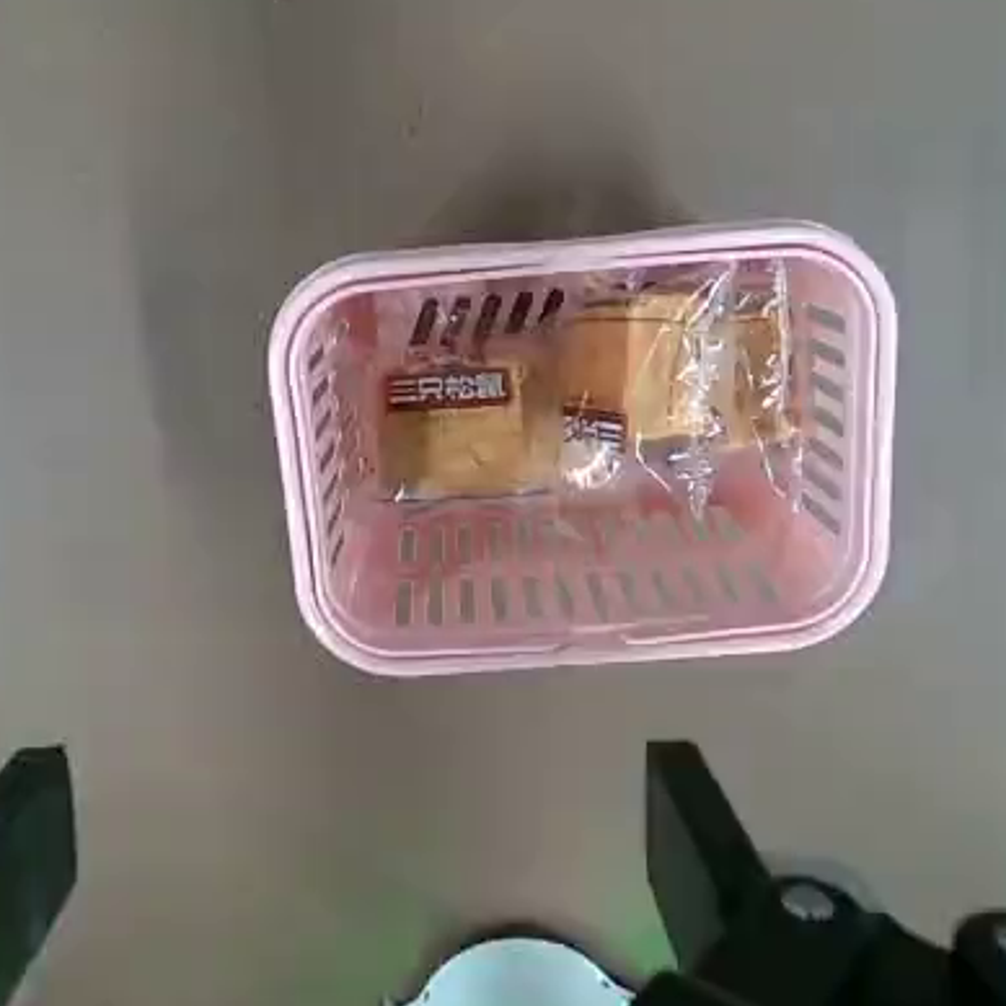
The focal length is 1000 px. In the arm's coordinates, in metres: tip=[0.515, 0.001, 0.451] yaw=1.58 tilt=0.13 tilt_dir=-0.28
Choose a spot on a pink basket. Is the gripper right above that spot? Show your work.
Pink basket: at (461, 583)
Spot straight below the gripper: (438, 312)
Offset right in the picture ≈ 0.014 m
Offset up in the picture ≈ -0.130 m
Picture right, in the arm's axes = (cos(yaw), sin(yaw)) = (cos(1.58), sin(1.58)) = (-0.009, 1.000)
Picture up, in the arm's axes = (-sin(yaw), cos(yaw)) = (-1.000, -0.009)
Move = offset right × picture right + offset up × picture up = 0.014 × (-0.009, 1.000) + (-0.130) × (-1.000, -0.009) = (0.130, 0.015) m
Goal = tip + move = (0.515, 0.001) + (0.130, 0.015) = (0.645, 0.016) m
Length of the move = √(0.130² + 0.015²) = 0.131 m
Lined up (within 0.02 m)? 0.131 ≥ 0.02, so no
